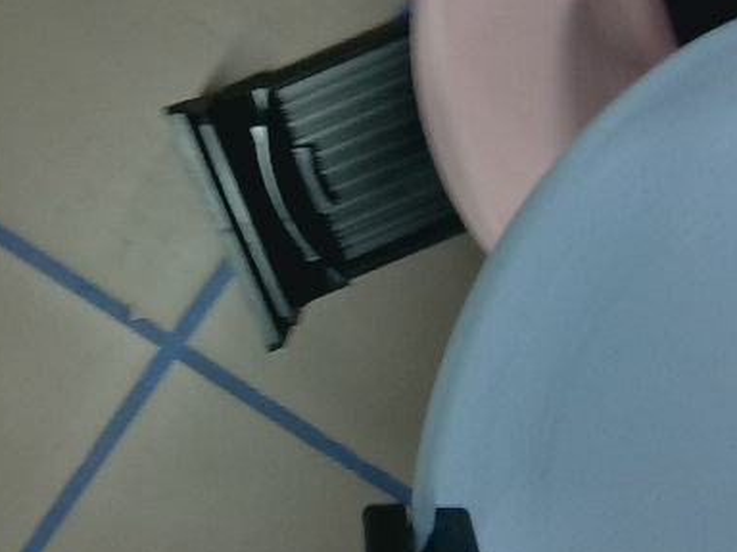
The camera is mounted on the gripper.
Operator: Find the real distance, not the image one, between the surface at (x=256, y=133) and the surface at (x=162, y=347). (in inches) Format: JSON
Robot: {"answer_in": 5.6}
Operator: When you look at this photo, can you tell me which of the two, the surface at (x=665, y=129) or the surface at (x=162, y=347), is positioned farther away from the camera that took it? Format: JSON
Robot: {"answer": "surface at (x=162, y=347)"}
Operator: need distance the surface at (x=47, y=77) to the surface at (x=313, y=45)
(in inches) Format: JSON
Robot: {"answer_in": 5.3}
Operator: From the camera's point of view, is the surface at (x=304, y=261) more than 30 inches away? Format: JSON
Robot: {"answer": false}
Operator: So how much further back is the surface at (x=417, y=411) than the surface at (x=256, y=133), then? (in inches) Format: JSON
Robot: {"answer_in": 3.7}
